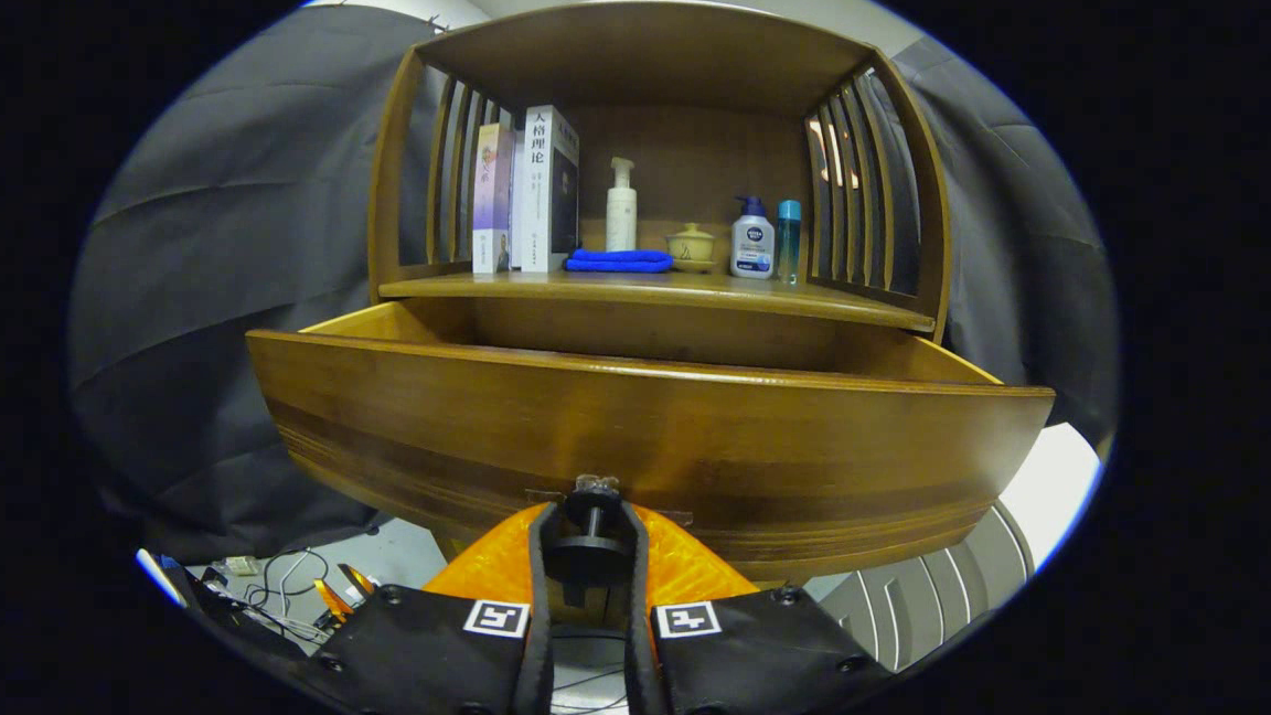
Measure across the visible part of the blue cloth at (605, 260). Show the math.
True span ≈ 13.3 cm
Opposite edges: (566, 260), (671, 262)
Span in pixels = √((671 - 566)² + (262 - 260)²) = 105 px
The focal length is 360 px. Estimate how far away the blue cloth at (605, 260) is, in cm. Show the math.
Distance from the camera = focal length · true span / span in pixels = 360 · 13.3 / 105 = 45.6 cm
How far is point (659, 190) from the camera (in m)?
0.533
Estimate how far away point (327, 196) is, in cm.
62.4
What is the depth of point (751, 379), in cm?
11.5
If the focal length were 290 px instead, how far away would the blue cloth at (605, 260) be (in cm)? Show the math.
Distance from the camera = focal length · true span / span in pixels = 290 · 13.3 / 105 = 36.7 cm
